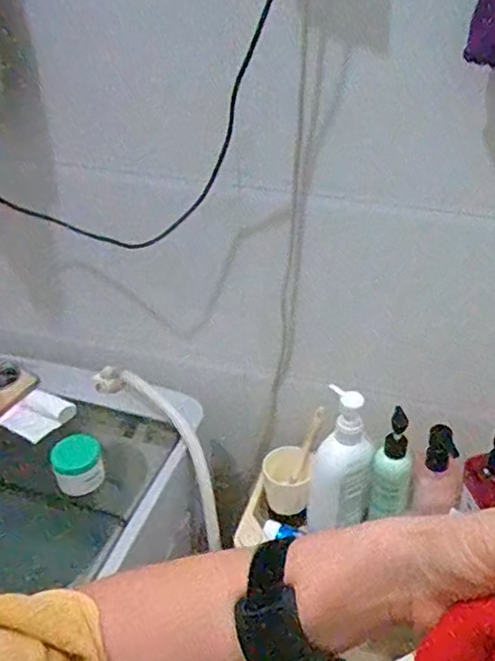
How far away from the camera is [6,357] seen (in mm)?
1043

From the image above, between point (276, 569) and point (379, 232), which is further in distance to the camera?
point (379, 232)

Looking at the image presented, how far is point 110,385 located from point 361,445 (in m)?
0.418

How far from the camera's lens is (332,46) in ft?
2.137

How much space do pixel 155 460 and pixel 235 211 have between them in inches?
14.36

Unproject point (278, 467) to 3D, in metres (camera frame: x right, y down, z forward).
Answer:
(0.048, 0.200, 0.858)

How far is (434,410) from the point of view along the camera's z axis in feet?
2.619

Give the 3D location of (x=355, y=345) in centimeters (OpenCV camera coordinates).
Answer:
(16.3, 2.3, 86.7)

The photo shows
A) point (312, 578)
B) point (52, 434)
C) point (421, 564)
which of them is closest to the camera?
point (421, 564)

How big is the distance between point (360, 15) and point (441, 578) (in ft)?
1.944

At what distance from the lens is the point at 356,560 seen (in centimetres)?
29.8

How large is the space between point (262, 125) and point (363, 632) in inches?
22.14

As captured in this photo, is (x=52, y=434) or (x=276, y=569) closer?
(x=276, y=569)

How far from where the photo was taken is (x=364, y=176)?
0.744 meters

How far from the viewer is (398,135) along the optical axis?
71.3cm

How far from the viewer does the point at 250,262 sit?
85.7 cm

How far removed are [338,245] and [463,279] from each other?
0.177 meters

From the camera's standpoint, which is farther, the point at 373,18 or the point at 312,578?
the point at 373,18

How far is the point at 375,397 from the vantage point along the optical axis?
0.865 m

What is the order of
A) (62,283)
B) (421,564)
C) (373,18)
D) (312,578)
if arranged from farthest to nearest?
(62,283)
(373,18)
(312,578)
(421,564)

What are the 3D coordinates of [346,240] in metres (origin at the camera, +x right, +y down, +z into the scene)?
(0.138, -0.124, 0.799)

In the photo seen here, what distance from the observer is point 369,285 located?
32.40 inches

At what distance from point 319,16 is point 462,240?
319 millimetres
